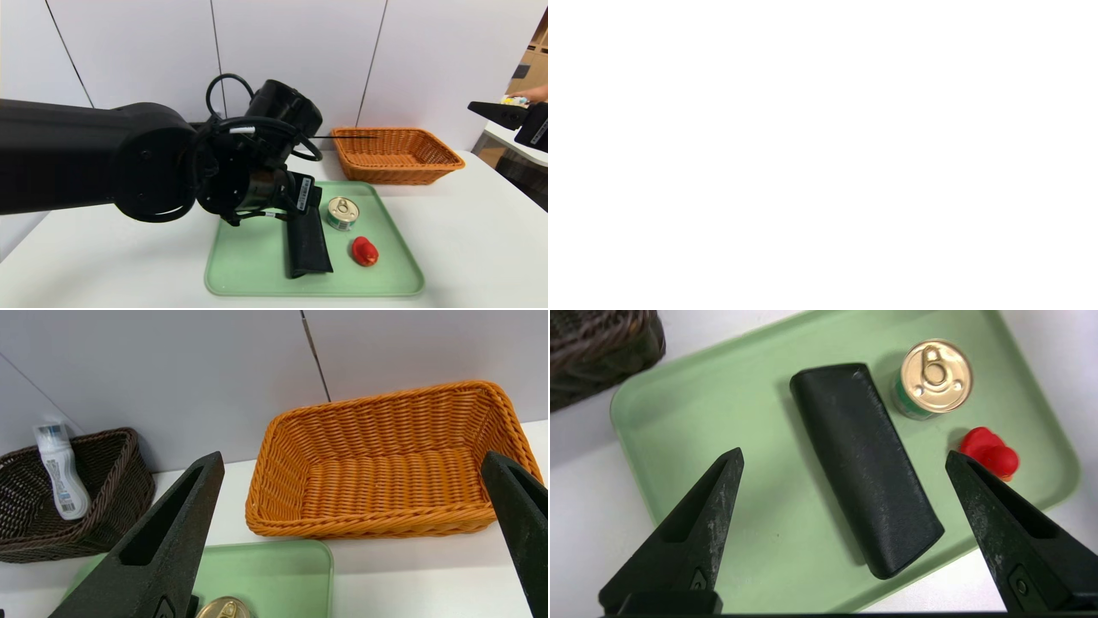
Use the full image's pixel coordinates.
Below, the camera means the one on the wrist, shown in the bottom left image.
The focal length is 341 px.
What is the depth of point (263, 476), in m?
0.412
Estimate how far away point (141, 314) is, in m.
0.392
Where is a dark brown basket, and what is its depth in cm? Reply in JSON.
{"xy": [115, 495], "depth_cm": 46.2}
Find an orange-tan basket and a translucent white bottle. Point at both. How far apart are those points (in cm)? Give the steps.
Orange-tan basket: at (393, 458), depth ≈ 47.5 cm
Translucent white bottle: at (60, 472), depth ≈ 51.5 cm
Gap in the image plane ≈ 50.1 cm
Depth gap = 51.5 - 47.5 = 4.0 cm
Total distance = √(gap in the image plane² + depth gap²) = √(50.1² + 4.0²) = 50.3 cm
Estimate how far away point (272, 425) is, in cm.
46.3
